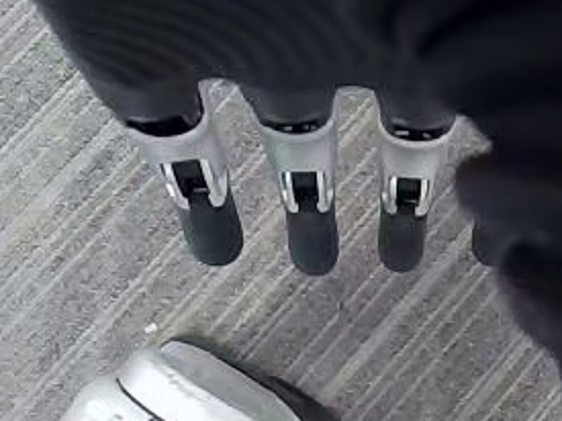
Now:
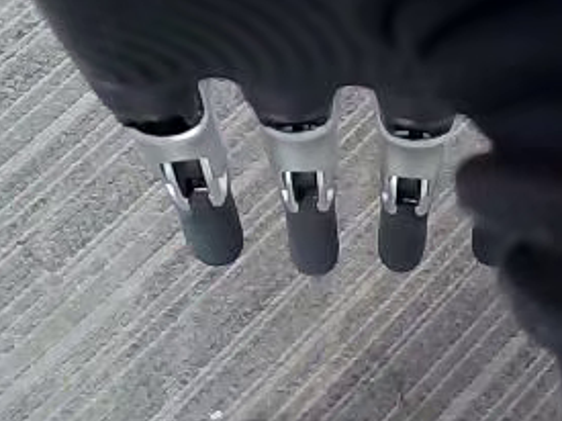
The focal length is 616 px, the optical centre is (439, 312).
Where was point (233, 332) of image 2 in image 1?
[162, 242]
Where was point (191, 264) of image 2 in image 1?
[111, 170]
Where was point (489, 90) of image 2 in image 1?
on the gripper
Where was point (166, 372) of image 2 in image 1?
[95, 286]
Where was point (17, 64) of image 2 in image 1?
out of view
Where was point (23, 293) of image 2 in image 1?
out of view
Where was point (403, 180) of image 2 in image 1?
on the gripper
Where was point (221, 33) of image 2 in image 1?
on the gripper
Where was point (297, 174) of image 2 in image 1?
on the gripper
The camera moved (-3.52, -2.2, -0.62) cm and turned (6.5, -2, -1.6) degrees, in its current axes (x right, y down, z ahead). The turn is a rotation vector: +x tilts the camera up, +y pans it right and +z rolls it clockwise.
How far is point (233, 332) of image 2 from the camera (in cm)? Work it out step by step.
Same point in image 1: (162, 242)
Lens distortion: small
Corrected for the turn = (162, 242) rotated by (-6.5, 2, 1.6) degrees = (190, 305)
Parallax in x = 190 − 233 = -43 px
Pixels from centre = 190 − 439 = -249 px
Depth = (focal length × move right − pixels from centre × move ahead) ÷ parallax = (616 × (-3.52) − (-249) × (-0.62)) ÷ (-43) = (-2168.32 − 154.38) ÷ (-43) = -2322.7 ÷ (-43) = 54.0 cm
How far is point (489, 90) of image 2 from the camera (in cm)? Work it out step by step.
Same point in image 1: it moves with the camera, so can't triangulate
Depth ≈ 6.6 cm
